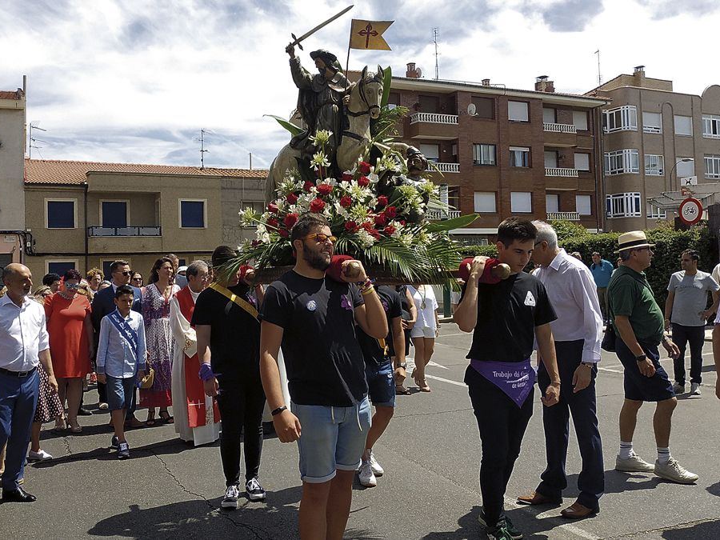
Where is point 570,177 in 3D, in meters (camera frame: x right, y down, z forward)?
(12.91, -5.69, 41.57)

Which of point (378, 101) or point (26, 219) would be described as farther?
point (26, 219)

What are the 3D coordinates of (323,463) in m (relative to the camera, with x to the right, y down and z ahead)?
(-0.19, 1.00, 3.49)

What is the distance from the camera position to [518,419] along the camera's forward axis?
430cm

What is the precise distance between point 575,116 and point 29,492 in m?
42.1

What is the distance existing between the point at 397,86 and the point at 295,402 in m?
34.1

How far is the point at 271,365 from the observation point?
11.4 ft

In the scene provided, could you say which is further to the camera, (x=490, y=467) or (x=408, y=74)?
(x=408, y=74)

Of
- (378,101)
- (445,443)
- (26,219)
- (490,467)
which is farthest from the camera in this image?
(26,219)

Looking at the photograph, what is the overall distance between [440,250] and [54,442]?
5.20 meters

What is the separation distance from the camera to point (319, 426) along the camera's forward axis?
11.5 feet

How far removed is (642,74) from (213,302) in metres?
46.7

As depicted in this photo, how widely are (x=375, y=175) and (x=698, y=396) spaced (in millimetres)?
6397

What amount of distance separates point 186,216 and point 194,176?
85.7 inches

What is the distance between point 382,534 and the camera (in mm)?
4395

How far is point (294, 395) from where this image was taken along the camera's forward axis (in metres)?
3.57

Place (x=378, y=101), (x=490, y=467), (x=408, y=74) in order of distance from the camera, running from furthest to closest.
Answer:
1. (x=408, y=74)
2. (x=378, y=101)
3. (x=490, y=467)

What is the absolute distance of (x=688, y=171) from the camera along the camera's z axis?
4466 cm

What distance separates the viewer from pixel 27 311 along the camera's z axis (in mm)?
5501

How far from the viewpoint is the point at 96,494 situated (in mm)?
5408

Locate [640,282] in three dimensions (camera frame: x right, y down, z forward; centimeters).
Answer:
(227, 10, 551)

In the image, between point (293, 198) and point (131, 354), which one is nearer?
point (293, 198)

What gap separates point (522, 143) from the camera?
40.0m
